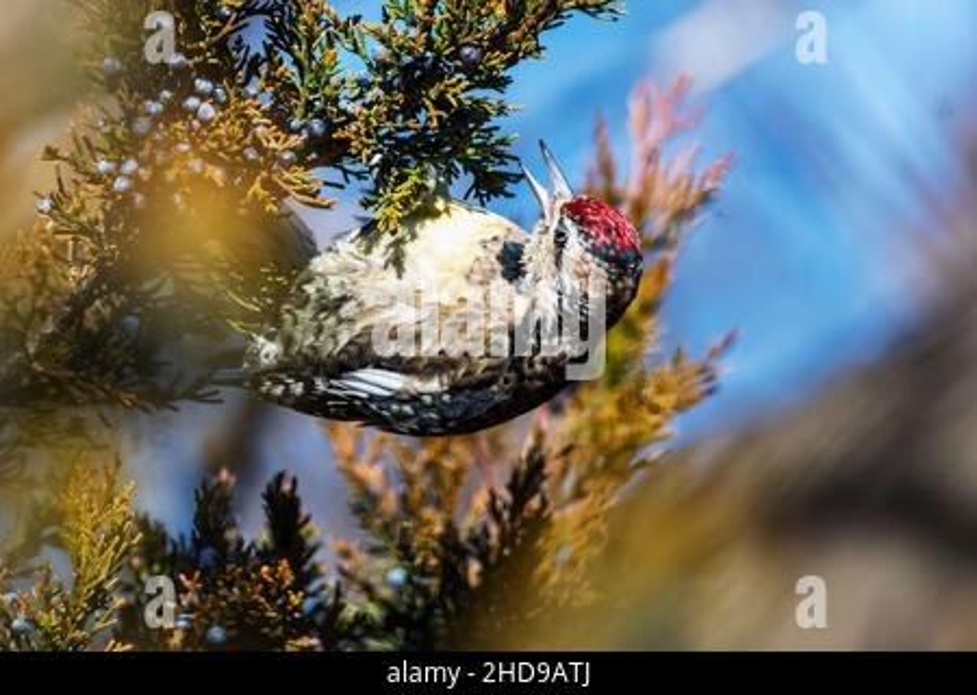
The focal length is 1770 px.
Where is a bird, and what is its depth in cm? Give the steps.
Position in the image: (443, 313)
Edge pixels: (248, 383), (639, 248)
Size in pixels = sqrt((639 - 248)^2 + (383 - 248)^2) = 414 px
Actual size: about 13.5 cm
Distance = focal length * actual size / size in pixels = 1770 * 13.5 / 414 = 57.7 cm
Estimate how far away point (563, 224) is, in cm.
56.9
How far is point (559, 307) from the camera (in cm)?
58.0
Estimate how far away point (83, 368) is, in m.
0.591
